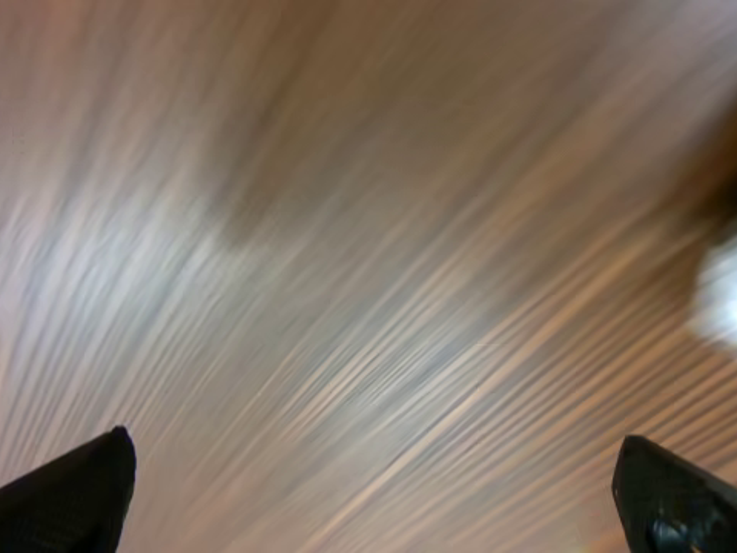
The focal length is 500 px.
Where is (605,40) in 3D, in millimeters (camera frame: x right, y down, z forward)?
(44, -43, 90)

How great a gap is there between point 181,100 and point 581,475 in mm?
175

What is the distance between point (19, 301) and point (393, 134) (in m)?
0.102

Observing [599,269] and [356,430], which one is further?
[356,430]

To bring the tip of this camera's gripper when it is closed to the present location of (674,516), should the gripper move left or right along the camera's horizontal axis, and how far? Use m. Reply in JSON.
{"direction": "right", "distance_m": 0.046}

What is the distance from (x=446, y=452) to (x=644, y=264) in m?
0.088

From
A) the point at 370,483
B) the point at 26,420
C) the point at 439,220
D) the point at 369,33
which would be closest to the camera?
the point at 369,33

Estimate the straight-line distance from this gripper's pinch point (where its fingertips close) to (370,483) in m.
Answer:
0.092

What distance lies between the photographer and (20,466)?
0.167 meters

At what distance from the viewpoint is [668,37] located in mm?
90

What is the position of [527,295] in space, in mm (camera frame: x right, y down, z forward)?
(41, 5, 127)

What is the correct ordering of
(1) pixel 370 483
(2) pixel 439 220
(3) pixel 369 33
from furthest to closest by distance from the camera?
(1) pixel 370 483 > (2) pixel 439 220 > (3) pixel 369 33

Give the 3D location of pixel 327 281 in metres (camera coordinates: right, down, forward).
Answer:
(-0.010, 0.001, 0.123)

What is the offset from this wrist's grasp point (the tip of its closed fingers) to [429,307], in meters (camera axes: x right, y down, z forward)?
(0.015, -0.026, 0.034)

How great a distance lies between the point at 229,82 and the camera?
94 millimetres

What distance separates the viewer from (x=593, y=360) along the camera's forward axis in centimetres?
14.2

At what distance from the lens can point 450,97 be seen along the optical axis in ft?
0.316

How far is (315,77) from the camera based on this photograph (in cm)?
9.4

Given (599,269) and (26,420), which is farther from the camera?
(26,420)

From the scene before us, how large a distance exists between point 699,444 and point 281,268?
6.12 inches

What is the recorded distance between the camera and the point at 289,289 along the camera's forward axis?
0.124 metres

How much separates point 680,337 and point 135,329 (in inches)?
5.84

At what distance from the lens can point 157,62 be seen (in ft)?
0.300

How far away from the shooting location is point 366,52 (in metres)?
0.091

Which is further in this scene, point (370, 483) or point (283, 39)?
point (370, 483)

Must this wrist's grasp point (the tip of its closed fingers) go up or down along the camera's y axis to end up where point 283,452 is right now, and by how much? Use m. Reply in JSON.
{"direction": "down", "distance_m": 0.024}

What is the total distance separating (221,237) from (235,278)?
12 millimetres
